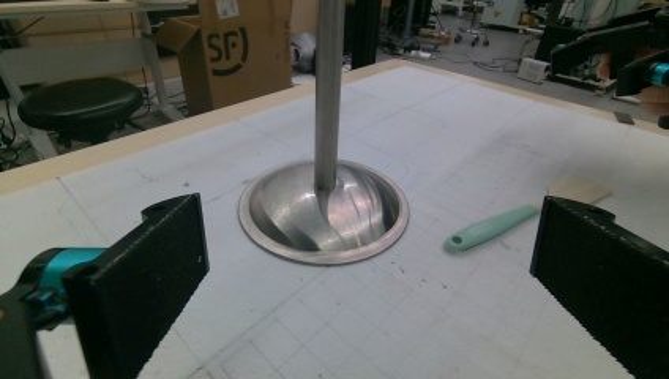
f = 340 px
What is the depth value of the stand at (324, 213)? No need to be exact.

29 centimeters

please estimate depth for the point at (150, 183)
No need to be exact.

32 centimeters

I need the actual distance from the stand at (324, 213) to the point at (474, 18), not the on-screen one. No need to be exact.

476 centimeters

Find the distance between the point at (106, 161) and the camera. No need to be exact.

35 centimeters

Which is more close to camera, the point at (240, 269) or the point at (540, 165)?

the point at (240, 269)

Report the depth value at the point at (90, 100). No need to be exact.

101 centimeters

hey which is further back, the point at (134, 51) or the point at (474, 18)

the point at (474, 18)

